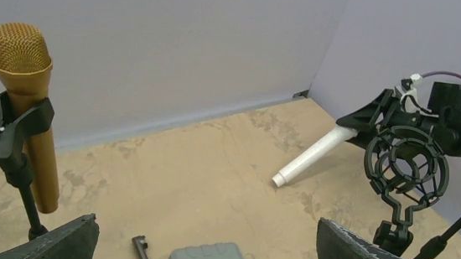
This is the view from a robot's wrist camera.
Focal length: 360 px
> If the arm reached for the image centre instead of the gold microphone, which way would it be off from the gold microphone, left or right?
right
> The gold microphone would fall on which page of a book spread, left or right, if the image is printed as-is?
left
